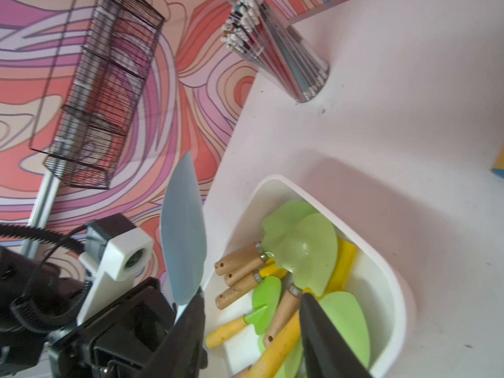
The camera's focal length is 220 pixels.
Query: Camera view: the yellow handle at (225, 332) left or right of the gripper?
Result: left
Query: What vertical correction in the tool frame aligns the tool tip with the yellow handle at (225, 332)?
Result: down: 30.2 cm
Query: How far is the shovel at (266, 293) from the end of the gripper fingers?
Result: 27.8 cm
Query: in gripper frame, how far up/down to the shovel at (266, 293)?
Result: down: 21.6 cm
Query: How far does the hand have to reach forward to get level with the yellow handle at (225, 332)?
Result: 17.0 cm
